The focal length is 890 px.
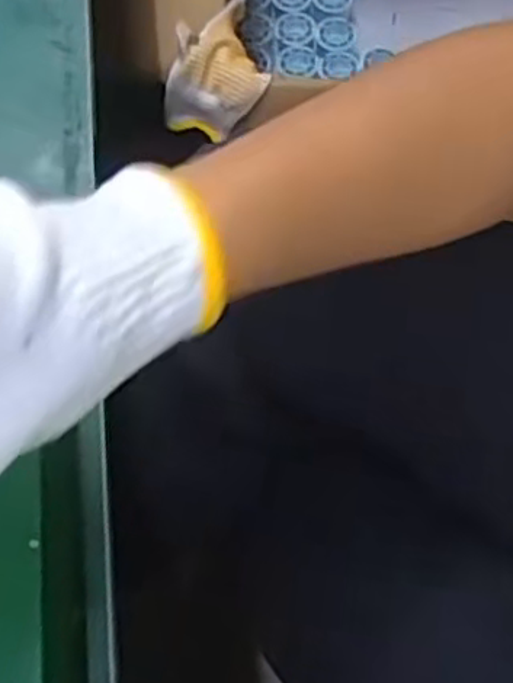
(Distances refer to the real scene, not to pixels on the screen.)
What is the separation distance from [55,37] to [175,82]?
343mm

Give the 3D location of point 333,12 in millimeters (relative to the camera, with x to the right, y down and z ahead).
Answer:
(108, -461, 1200)

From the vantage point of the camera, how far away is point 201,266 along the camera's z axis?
282 millimetres

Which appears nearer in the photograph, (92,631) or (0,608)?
(0,608)

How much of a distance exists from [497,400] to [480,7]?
0.988m

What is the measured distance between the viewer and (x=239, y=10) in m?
0.871

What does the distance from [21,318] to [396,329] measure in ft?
0.811

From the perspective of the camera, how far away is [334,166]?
33.3 cm

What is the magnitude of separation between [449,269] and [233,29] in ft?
1.662

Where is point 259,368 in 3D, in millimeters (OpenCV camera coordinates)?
(2, 13, 467)

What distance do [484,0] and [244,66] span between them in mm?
617

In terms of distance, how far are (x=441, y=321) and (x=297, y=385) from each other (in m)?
0.081

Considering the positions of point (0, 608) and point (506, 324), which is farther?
point (506, 324)

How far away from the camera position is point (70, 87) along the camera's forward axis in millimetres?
480

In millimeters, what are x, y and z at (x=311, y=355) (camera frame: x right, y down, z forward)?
(28, 6, 461)

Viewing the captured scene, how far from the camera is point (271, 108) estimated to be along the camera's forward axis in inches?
31.63

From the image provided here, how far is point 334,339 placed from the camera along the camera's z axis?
17.94 inches

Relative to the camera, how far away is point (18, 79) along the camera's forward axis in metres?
0.486

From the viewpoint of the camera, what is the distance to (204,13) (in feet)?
3.846

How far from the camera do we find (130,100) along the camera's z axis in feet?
2.752
